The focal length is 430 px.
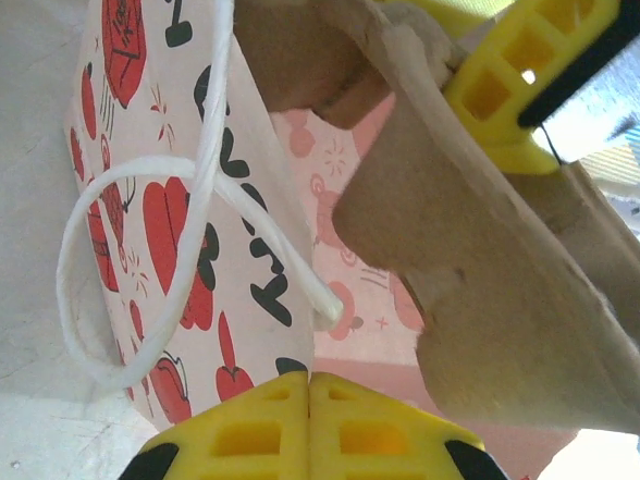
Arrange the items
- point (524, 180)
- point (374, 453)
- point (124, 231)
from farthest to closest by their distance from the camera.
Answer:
point (124, 231), point (524, 180), point (374, 453)

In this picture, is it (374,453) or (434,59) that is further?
(434,59)

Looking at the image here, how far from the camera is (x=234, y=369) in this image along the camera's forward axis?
0.419 feet

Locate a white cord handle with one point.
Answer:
(95, 288)

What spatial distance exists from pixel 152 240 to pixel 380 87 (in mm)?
104

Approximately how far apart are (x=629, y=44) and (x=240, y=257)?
0.092 m

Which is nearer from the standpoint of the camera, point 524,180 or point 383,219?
point 383,219

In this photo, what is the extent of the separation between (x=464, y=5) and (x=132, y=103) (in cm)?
12.1

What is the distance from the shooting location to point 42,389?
0.893 ft

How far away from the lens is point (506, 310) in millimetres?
81

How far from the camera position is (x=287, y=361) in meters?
0.103

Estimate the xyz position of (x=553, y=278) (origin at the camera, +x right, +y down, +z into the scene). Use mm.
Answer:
(38, 6, 71)

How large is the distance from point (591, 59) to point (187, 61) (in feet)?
0.312

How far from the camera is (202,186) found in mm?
93

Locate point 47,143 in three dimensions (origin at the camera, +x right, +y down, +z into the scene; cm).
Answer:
(-19.3, -6.8, 29.2)

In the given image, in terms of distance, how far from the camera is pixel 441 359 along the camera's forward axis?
10.0 cm

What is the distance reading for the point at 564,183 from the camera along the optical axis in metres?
0.126

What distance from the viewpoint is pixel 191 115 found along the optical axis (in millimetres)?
119
